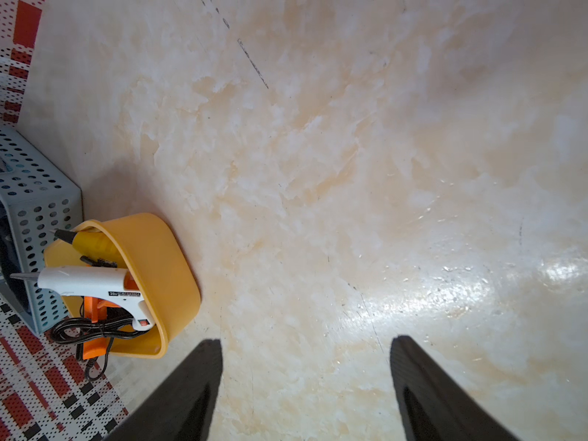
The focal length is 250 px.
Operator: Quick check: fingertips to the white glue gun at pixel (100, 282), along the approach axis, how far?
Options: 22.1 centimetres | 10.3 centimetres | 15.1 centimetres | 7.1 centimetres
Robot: 15.1 centimetres
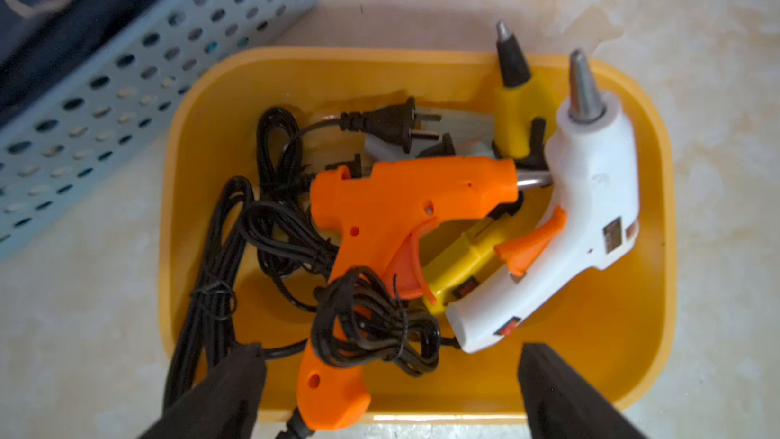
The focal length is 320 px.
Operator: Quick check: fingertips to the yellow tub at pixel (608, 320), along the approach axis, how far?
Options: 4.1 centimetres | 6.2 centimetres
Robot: 6.2 centimetres
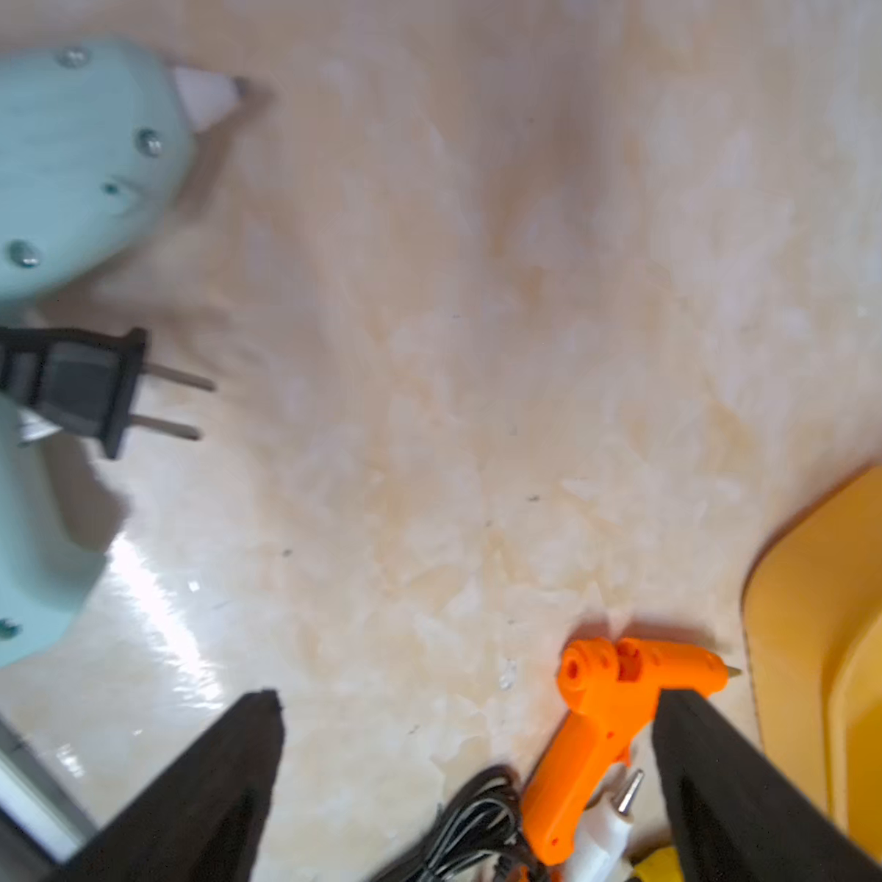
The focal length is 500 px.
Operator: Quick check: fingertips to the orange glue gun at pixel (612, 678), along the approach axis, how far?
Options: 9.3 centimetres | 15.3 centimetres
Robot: 9.3 centimetres
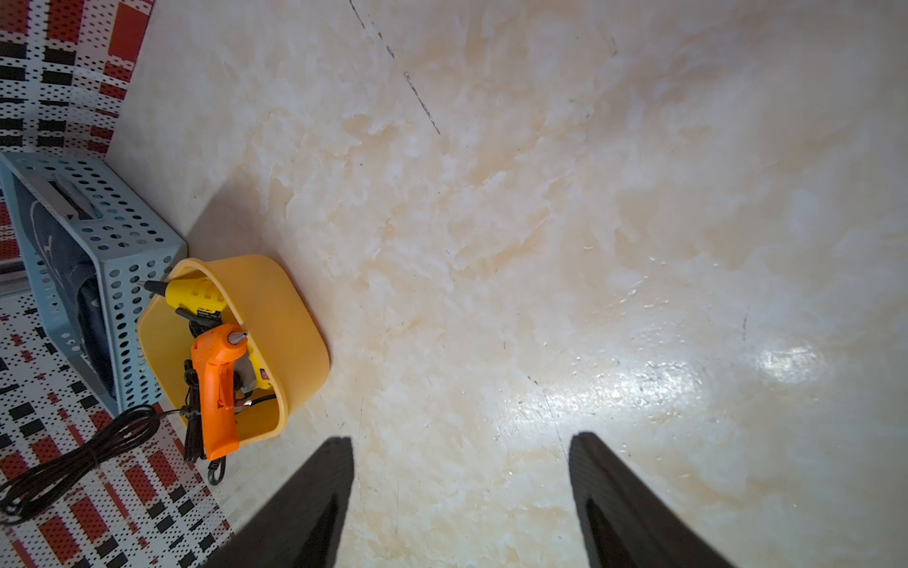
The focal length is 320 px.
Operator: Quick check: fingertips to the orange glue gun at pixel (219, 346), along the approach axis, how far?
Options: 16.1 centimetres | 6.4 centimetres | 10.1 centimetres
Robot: 16.1 centimetres
